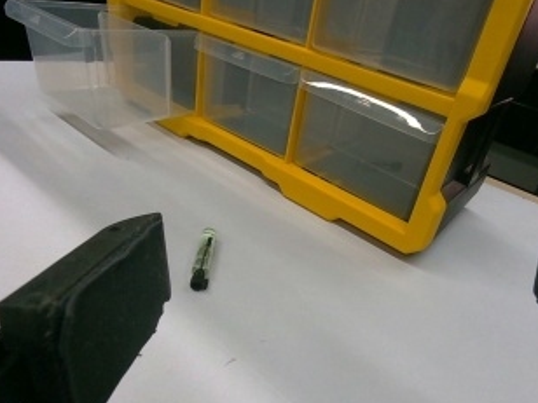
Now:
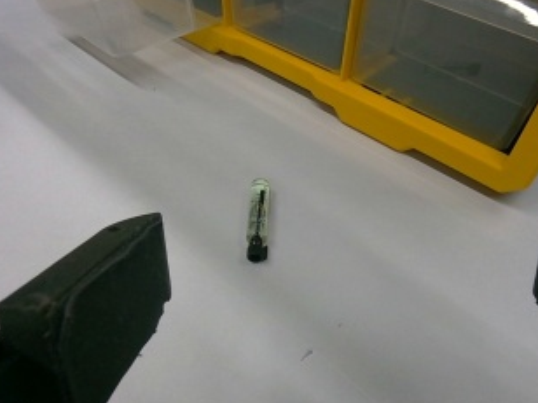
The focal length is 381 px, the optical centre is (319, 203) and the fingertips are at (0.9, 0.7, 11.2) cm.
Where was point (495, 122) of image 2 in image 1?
[399, 200]
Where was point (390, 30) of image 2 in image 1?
[328, 131]
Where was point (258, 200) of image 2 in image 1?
[205, 244]
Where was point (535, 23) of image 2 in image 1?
[415, 126]
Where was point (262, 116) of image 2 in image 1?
[218, 186]
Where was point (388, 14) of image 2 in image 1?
[323, 117]
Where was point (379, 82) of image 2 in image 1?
[316, 167]
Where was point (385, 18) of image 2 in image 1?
[321, 120]
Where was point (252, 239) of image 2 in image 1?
[196, 271]
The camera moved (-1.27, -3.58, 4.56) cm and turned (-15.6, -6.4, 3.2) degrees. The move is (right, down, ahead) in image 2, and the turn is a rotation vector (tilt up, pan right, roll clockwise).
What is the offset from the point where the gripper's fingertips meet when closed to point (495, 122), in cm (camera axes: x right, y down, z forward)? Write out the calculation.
Same point in image 1: (399, 200)
Lens distortion: small
Without the rotation = (399, 200) rotated by (15.6, 6.4, -3.2) degrees = (446, 85)
Disparity in x = 446 - 495 = -49 px
Pixels from centre = 446 - 319 = 127 px
Depth = (focal length * move right - pixels from centre * move ahead) / disparity = (381 * (-1.27) - 127 * 4.56) / (-49) = (-483.87 - 579.12) / (-49) = -1062.99 / (-49) = 21.7 cm
Right of the camera = (x - centre x) * depth / focal length = (495 - 319) * 21.7 / 381 = 10.0 cm
Down from the camera = (y - centre y) * depth / focal length = (122 - 203) * 21.7 / 381 = -4.6 cm
From the fingertips = (right, down, depth) - fingertips = (10.0, -4.6, 21.7) - (0.9, 0.7, 11.2) = (9.1, -5.3, 10.5) cm
Is that point where the fingertips would close? no
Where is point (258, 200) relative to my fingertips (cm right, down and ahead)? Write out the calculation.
Same point in image 1: (205, 244)
Lens distortion: small
Without the rotation = (205, 244) rotated by (15.6, 6.4, -3.2) degrees = (249, 145)
Disparity in y = 145 - 200 = -55 px
Pixels from centre = 145 - 203 = -58 px
Depth = (focal length * move down - pixels from centre * move ahead) / disparity = (381 * (-3.58) - (-58) * 4.56) / (-55) = (-1363.98 - (-264.48)) / (-55) = -1099.5 / (-55) = 20.0 cm
Right of the camera = (x - centre x) * depth / focal length = (258 - 319) * 20.0 / 381 = -3.2 cm
Down from the camera = (y - centre y) * depth / focal length = (200 - 203) * 20.0 / 381 = -0.2 cm
From the fingertips = (right, down, depth) - fingertips = (-3.2, -0.2, 20.0) - (0.9, 0.7, 11.2) = (-4.1, -0.9, 8.8) cm
Is that point where the fingertips would close? no
